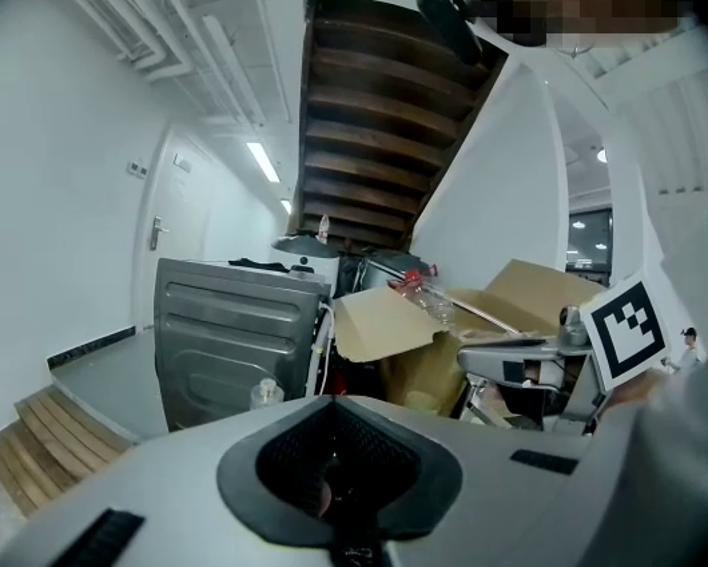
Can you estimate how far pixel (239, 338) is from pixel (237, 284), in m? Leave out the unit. 0.153
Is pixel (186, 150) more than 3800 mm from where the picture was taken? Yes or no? No.
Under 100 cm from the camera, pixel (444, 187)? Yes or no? No.
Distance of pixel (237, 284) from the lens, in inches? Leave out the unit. 18.9
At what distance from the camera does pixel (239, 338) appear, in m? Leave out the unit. 0.490
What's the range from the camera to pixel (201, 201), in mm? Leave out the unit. 2064
